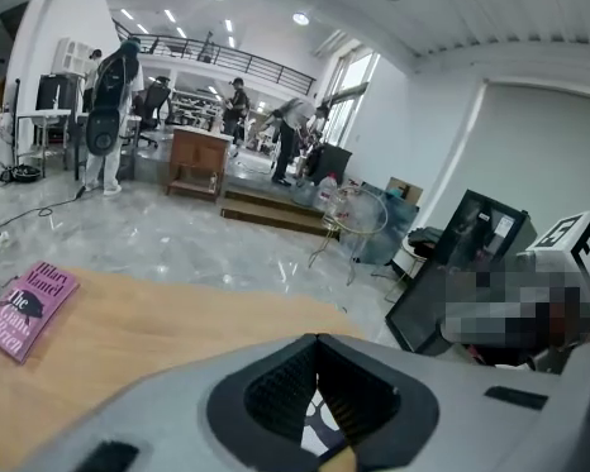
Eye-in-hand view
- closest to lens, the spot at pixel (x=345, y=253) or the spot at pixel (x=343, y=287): spot at pixel (x=343, y=287)
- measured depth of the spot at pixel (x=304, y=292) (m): 1.31
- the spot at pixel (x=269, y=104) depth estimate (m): 6.22
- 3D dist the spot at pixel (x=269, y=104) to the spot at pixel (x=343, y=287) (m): 7.20
